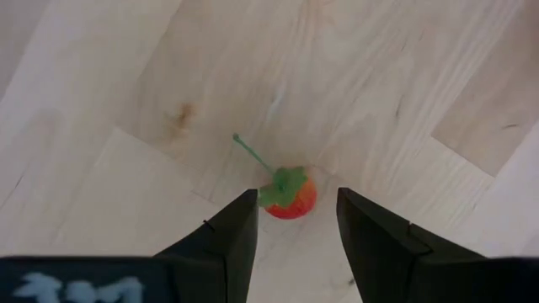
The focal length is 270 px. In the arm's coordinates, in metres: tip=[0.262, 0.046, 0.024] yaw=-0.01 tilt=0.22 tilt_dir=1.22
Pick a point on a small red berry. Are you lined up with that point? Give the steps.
Small red berry: at (288, 195)
Where the gripper would land: (286, 179)
Offset right in the picture ≈ 0.001 m
Offset up in the picture ≈ -0.008 m
Picture right, in the arm's axes = (cos(yaw), sin(yaw)) = (cos(-0.01), sin(-0.01)) = (1.000, -0.010)
Picture up, in the arm's axes = (-sin(yaw), cos(yaw)) = (0.010, 1.000)
Move = offset right × picture right + offset up × picture up = 0.001 × (1.000, -0.010) + (-0.008) × (0.010, 1.000) = (0.001, -0.008) m
Target = tip + move = (0.262, 0.046) + (0.001, -0.008) = (0.263, 0.038) m
Distance to move = √(0.001² + (-0.008)²) = 0.008 m
Lined up (within 0.02 m)? 0.008 < 0.02, so yes
